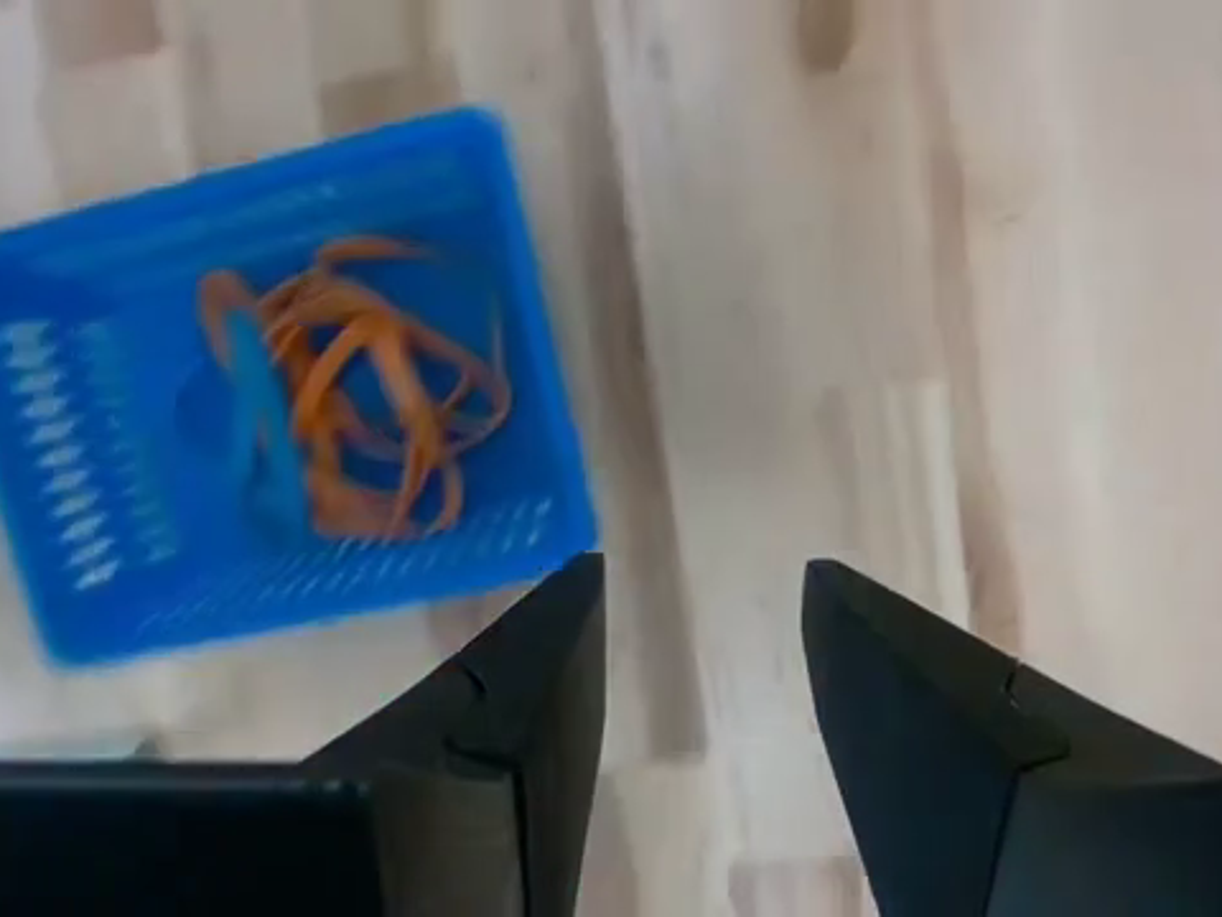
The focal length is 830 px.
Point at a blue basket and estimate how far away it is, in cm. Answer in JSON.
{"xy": [156, 574], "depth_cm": 24.7}
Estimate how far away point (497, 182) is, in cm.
19.3
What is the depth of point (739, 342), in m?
0.252
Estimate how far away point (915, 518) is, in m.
0.257
